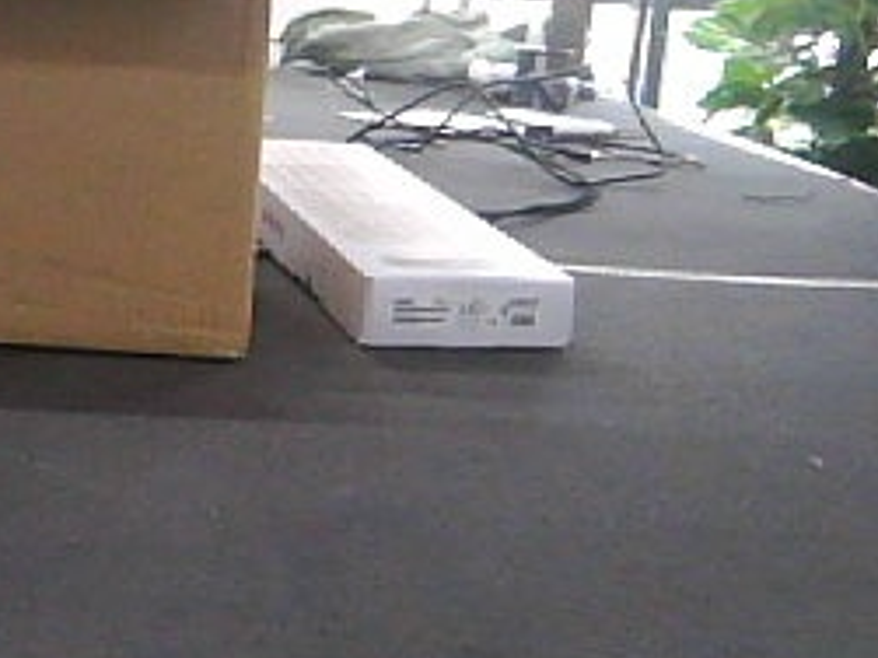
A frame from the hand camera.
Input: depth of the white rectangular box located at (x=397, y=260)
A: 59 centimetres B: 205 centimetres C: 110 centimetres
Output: C
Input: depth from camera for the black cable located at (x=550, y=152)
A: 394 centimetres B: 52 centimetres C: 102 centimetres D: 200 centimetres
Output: D
